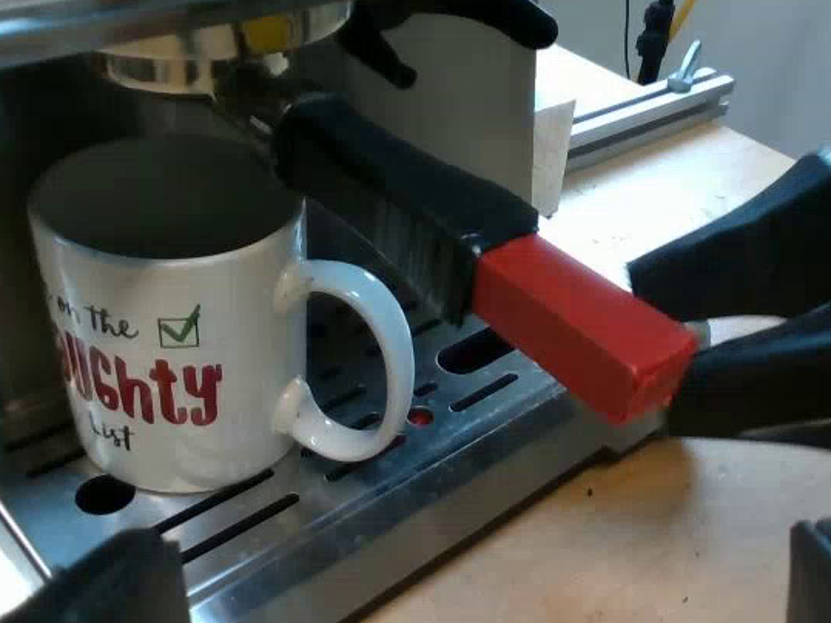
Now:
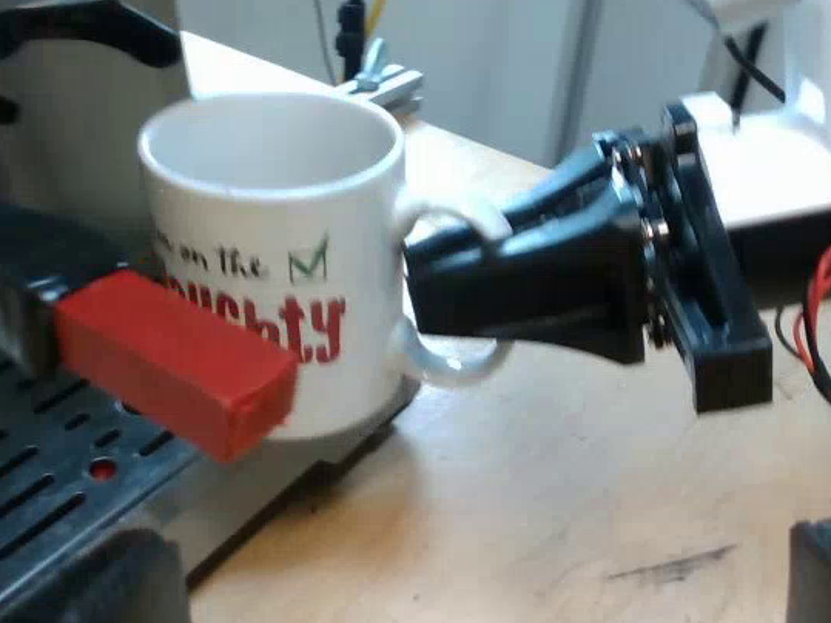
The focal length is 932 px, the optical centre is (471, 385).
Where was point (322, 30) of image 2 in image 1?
[627, 29]
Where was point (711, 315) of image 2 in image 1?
out of view
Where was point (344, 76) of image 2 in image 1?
[640, 74]
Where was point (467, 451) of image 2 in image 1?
[748, 464]
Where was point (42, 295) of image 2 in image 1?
[472, 247]
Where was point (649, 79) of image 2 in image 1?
out of view
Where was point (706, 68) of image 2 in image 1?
out of view
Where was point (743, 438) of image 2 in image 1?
out of view
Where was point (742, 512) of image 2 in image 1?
out of view
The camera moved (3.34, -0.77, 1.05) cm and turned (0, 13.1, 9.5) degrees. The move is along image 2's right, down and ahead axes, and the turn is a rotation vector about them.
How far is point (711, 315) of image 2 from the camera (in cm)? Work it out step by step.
In image 1: out of view, so can't triangulate
Depth by eye ≈ 24.6 cm
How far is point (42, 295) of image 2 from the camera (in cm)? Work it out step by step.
In image 1: (472, 247)
Lens distortion: small
Without the rotation = (472, 247) rotated by (0, -13.1, -9.5) degrees = (232, 263)
Parallax in x = 232 − 42 = 190 px
Pixels from centre = 232 − 471 = -239 px
Depth = (focal length × move right − pixels from centre × move ahead) ÷ parallax = (932 × 3.34 − (-239) × 1.05) ÷ 190 = (3112.88 − (-250.95)) ÷ 190 = 3363.83 ÷ 190 = 17.7 cm
